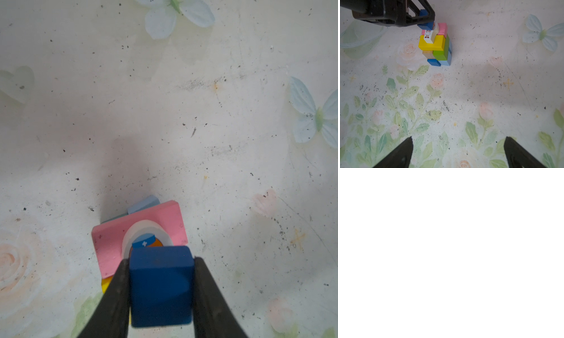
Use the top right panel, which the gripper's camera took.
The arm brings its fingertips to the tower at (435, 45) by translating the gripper 0.052 m to the left, 0.074 m up and 0.176 m forward.
